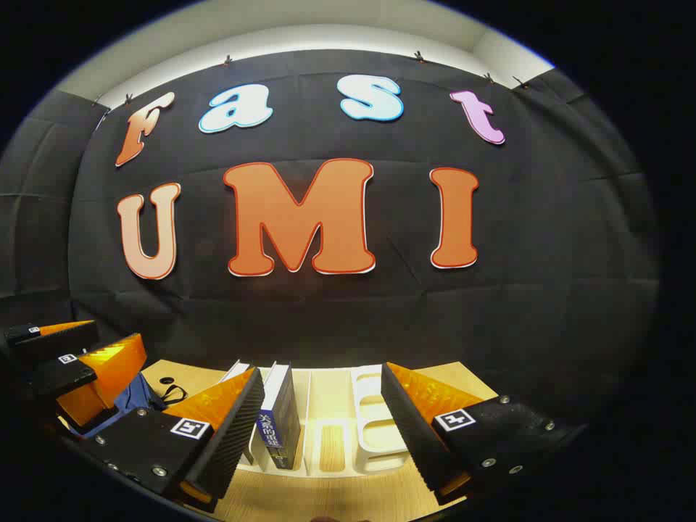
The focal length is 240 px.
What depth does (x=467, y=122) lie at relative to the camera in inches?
20.75

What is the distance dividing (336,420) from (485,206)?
721mm

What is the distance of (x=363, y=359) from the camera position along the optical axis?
588mm

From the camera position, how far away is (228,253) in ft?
1.648

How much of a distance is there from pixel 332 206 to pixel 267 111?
368 millimetres

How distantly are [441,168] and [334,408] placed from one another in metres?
0.697

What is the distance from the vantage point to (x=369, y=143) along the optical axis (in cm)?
50.3

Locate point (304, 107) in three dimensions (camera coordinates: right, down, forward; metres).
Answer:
(-0.096, -0.467, 0.481)

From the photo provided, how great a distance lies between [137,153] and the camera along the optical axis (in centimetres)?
42.4

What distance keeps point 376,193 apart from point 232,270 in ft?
1.330

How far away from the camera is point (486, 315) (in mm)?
604

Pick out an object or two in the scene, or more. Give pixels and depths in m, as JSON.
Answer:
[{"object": "bookshelf", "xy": [373, 417], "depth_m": 0.289}]

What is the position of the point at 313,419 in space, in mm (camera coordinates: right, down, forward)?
(-60, 401, 397)

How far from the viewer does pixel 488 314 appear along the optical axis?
0.605m

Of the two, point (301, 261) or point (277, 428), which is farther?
point (301, 261)

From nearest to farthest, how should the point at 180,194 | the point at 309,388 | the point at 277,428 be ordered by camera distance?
the point at 277,428, the point at 309,388, the point at 180,194

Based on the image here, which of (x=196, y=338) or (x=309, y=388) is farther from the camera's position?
(x=196, y=338)

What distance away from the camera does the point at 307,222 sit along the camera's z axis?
1.651 ft
